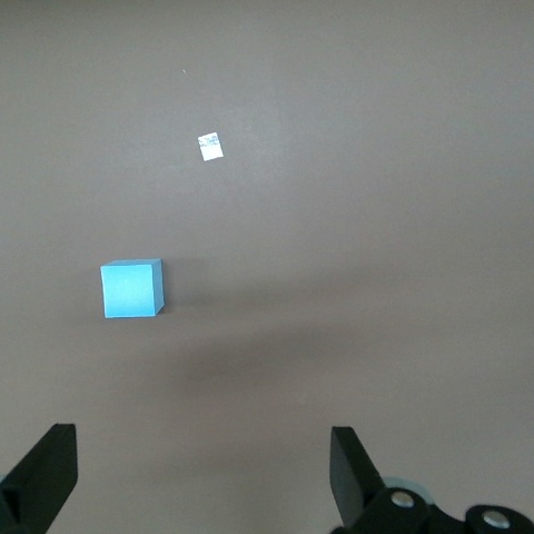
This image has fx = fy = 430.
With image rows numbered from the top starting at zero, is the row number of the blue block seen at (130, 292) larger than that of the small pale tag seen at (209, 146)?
yes
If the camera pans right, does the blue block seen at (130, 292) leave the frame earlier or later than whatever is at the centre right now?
earlier
